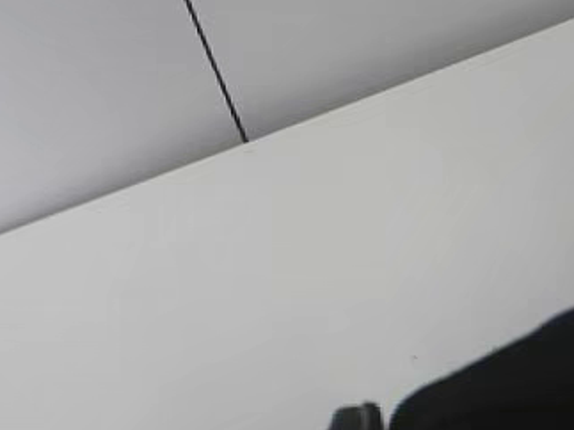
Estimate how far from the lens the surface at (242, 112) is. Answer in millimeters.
500
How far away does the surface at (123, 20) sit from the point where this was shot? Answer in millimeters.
445
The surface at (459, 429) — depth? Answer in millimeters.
99
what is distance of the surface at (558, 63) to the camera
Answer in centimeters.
46.5
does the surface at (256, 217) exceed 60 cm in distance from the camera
No
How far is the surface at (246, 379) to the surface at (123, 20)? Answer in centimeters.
18.8
